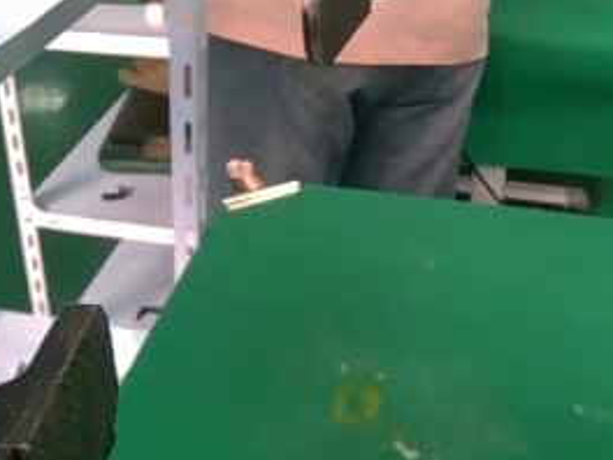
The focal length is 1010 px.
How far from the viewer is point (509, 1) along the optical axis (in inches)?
63.18

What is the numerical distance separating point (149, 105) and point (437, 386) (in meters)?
1.571

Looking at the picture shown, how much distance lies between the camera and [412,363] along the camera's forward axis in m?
0.721

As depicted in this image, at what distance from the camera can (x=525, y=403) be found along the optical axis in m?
0.687

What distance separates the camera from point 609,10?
1.582 m

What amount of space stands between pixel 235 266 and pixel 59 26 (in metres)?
0.314

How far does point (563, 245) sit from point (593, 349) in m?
0.147

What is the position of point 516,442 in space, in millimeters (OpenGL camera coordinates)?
(139, -140, -655)

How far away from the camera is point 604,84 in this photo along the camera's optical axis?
1.481m

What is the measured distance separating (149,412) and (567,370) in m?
0.296

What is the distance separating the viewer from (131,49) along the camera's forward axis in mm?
1629

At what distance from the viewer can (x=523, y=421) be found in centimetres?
67.2

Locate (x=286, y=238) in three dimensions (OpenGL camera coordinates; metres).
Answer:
(-0.015, -0.008, -0.862)

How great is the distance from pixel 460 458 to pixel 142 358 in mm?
237

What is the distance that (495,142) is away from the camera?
5.056 feet

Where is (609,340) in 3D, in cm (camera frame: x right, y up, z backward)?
(23.0, -8.4, -75.0)

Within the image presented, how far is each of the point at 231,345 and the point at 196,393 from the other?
58 millimetres

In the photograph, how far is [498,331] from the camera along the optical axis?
0.758 metres
